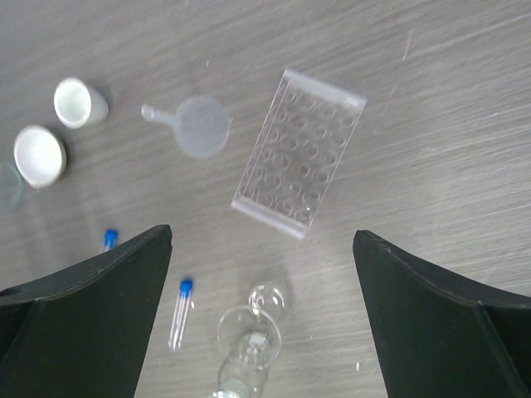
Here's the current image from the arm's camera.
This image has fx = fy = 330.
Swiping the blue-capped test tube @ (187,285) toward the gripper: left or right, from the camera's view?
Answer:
Right.
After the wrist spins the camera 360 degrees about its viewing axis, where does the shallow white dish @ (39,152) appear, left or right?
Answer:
Left.
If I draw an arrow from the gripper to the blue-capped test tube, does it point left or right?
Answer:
Left.
